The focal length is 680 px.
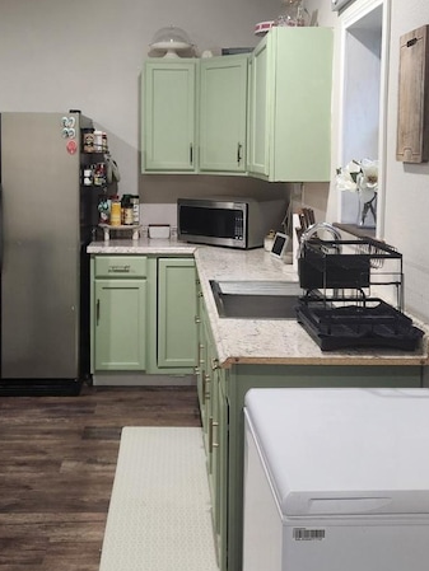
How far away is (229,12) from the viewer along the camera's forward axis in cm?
471

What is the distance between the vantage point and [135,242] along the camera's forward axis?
461 centimetres

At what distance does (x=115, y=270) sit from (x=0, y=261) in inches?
28.0

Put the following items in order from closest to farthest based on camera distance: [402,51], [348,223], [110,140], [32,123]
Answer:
[402,51] → [348,223] → [32,123] → [110,140]

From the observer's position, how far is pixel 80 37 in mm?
4658

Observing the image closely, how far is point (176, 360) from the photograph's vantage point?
443cm

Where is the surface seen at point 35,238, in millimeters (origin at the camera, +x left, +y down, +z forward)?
(1119, -296, 4166)

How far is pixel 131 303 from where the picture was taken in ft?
14.3

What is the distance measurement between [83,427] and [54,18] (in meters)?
2.83

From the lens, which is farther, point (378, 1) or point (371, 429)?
point (378, 1)

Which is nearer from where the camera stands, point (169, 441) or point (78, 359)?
point (169, 441)

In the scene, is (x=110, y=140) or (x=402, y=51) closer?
(x=402, y=51)

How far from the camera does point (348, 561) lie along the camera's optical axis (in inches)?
54.2

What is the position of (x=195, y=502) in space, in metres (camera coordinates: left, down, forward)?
(0.09, 0.93, 3.03)

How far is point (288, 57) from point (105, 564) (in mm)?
2506

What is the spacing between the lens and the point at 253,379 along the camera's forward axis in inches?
84.4

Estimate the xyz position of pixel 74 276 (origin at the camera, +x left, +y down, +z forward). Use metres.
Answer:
(0.88, -0.06, 4.23)

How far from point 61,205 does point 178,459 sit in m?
1.71

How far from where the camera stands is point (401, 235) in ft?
8.05

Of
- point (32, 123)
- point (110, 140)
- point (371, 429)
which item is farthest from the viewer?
point (110, 140)

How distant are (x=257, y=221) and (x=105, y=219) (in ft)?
3.56

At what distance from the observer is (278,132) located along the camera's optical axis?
3523mm

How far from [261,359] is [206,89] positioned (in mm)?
2809
